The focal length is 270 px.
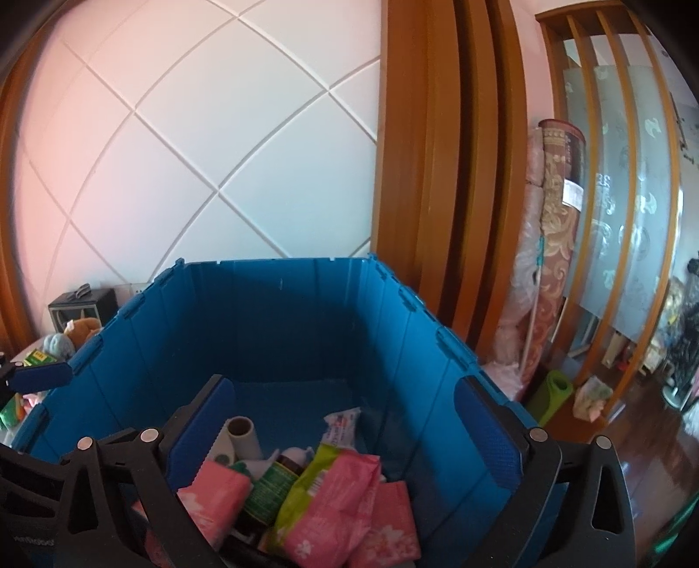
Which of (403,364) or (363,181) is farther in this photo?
(363,181)

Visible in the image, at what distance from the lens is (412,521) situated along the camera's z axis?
0.233 metres

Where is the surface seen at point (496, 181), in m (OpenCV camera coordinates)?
(0.461, -0.356, 0.670)

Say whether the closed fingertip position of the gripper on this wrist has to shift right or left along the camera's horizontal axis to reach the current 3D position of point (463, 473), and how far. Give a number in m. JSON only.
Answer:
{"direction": "right", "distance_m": 0.106}

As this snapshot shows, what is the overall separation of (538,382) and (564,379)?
0.148 meters

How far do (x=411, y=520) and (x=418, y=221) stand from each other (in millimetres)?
664

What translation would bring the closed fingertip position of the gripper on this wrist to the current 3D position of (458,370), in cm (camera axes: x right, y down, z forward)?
(10.3, 2.9, 9.5)

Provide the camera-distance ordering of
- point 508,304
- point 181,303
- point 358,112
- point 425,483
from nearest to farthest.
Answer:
point 425,483, point 181,303, point 358,112, point 508,304

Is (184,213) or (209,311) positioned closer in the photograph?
(209,311)

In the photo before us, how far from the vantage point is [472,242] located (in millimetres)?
699

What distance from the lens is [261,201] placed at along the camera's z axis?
683 mm

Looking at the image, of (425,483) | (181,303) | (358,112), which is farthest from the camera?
(358,112)

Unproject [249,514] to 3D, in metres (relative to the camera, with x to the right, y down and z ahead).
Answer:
(-0.117, 0.267, 0.239)

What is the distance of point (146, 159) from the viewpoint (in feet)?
1.778

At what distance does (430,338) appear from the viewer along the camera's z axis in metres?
0.282

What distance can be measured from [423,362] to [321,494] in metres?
0.193

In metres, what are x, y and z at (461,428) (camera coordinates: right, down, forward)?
(0.105, 0.118, 0.207)

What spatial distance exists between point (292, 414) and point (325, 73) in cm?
87.4

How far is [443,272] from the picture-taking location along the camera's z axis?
719 millimetres

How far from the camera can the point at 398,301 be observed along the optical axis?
370 mm

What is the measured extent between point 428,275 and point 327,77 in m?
0.639

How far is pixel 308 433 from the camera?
466 millimetres

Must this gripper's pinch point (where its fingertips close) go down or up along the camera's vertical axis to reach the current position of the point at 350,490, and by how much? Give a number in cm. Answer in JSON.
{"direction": "down", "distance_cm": 16.9}

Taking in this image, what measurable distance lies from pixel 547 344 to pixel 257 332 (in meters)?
1.206

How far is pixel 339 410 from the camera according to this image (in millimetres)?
532

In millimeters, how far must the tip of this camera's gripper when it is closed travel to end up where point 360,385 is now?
416

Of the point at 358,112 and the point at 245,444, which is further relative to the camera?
the point at 358,112
